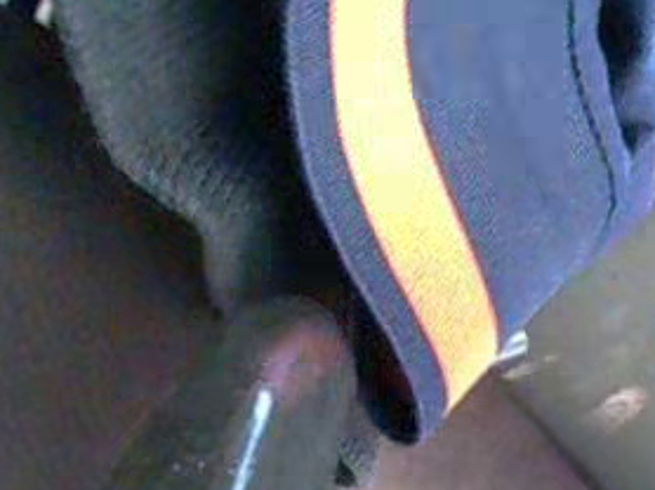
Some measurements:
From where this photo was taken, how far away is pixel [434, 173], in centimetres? 12.1 cm
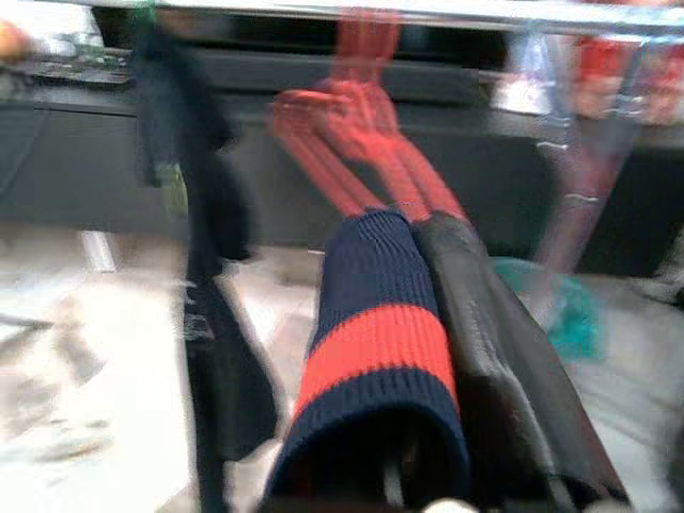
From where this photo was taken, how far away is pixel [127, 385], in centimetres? 102.0 cm
